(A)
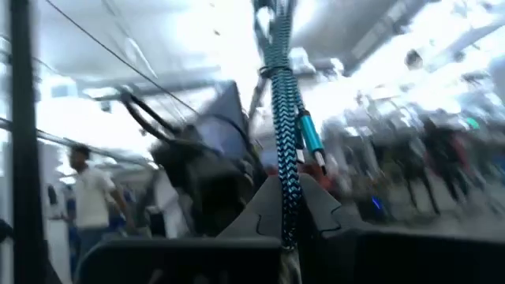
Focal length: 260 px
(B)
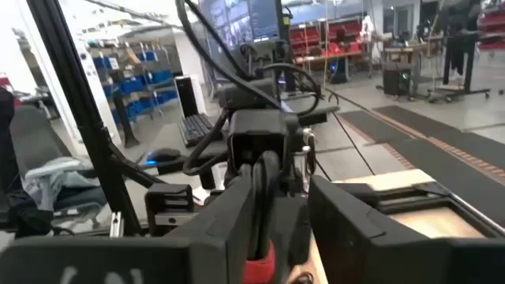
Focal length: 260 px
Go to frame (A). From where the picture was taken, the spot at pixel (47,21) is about 2.52 m away.
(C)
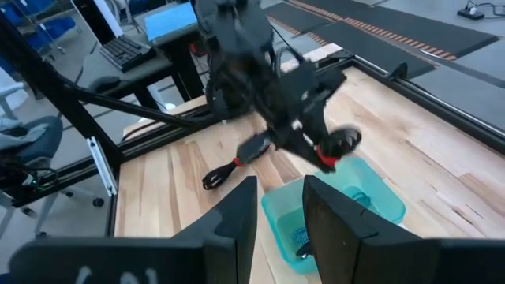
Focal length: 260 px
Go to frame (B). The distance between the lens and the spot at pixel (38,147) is 1.70 m.
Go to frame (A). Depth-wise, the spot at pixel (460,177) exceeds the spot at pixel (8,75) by 3.69 m.
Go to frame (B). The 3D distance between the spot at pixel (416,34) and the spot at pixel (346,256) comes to 5.33 m.
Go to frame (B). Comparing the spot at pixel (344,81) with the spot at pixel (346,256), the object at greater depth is the spot at pixel (344,81).
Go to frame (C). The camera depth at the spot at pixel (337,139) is 0.30 m.
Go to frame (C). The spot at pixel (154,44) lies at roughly 0.96 m from the camera.
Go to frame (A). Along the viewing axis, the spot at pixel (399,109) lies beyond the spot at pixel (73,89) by 1.17 m.
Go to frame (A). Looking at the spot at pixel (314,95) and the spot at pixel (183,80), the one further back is the spot at pixel (314,95).
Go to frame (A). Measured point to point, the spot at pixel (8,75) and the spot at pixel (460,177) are 5.37 m apart.
